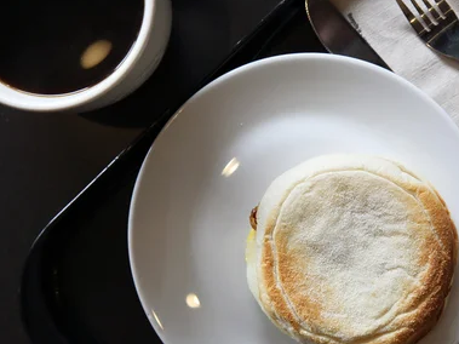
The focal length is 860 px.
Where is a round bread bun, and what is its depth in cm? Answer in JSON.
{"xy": [353, 257], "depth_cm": 42.7}
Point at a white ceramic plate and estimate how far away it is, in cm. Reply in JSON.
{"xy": [234, 182], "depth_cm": 46.0}
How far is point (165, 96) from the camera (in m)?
0.476
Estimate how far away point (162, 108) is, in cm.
47.6
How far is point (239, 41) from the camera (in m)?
0.467
